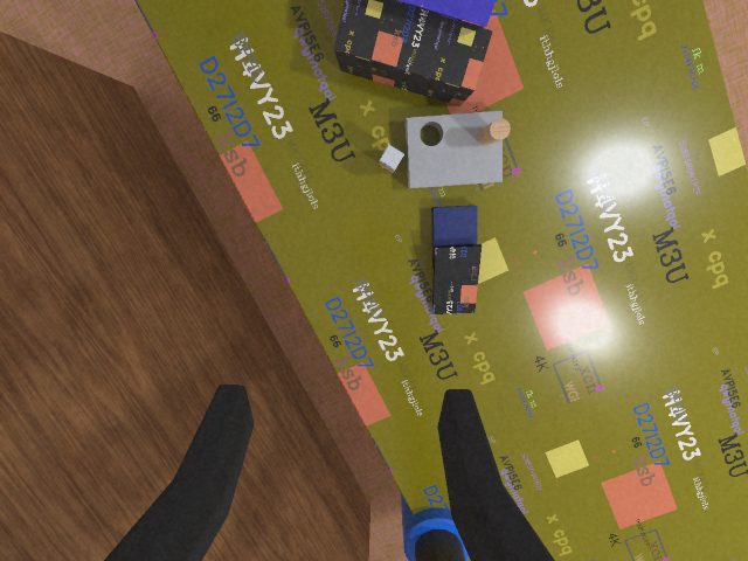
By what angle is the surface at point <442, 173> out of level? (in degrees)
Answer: 0 degrees
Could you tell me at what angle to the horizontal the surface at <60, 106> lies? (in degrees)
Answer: 90 degrees
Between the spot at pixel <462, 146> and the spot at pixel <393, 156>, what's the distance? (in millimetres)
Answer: 77 millimeters
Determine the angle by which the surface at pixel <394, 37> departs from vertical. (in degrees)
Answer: 90 degrees
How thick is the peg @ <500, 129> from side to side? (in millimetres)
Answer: 18 millimeters
